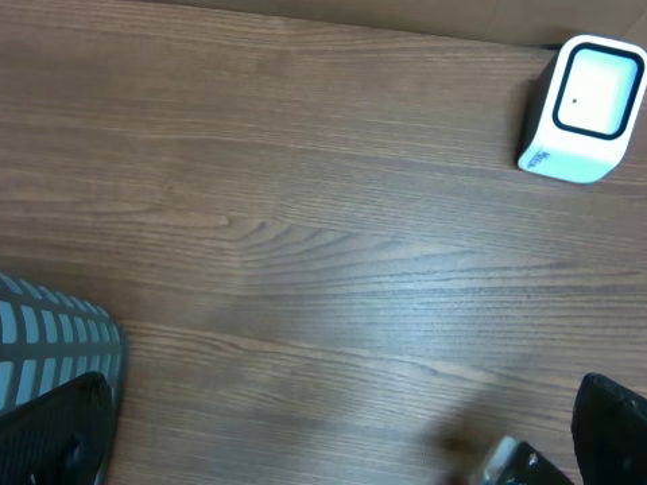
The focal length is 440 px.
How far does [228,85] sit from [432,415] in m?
0.423

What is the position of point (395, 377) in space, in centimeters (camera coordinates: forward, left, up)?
(44.0, -7.3, -13.7)

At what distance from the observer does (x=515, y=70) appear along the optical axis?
502mm

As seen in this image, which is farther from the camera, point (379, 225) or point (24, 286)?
point (379, 225)

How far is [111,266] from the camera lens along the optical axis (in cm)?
47.1

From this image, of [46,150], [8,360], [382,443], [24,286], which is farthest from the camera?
[46,150]

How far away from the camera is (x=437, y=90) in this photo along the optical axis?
1.640 feet

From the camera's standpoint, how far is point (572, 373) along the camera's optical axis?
43.5 centimetres

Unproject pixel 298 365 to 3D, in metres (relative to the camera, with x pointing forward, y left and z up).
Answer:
(0.445, 0.025, -0.125)

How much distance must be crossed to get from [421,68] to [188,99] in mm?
272

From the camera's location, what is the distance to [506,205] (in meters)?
0.471

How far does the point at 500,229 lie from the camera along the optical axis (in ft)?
1.528

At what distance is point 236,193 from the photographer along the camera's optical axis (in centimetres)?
48.3

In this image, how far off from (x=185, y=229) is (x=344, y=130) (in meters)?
0.207

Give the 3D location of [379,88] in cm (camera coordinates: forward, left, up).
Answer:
(50.2, -6.5, 17.8)

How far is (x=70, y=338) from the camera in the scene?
0.318 metres

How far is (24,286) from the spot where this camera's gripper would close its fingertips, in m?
0.290

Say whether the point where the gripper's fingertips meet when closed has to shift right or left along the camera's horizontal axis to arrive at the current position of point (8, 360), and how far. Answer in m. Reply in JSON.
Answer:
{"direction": "left", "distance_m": 0.178}

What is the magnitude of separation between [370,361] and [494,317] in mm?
137

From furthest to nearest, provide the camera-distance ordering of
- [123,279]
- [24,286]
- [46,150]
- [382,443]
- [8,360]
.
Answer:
1. [46,150]
2. [123,279]
3. [382,443]
4. [24,286]
5. [8,360]

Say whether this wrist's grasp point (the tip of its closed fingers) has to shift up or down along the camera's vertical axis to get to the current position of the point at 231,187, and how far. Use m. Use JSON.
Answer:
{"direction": "up", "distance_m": 0.094}

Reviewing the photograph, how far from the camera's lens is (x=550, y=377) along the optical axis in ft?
1.426

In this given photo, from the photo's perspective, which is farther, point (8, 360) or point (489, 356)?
point (489, 356)

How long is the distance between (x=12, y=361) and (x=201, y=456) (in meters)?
0.236

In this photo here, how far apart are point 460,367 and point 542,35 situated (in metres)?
0.383

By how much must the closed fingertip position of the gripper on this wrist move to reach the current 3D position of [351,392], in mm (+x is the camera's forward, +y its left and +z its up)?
(343, -26, -117)
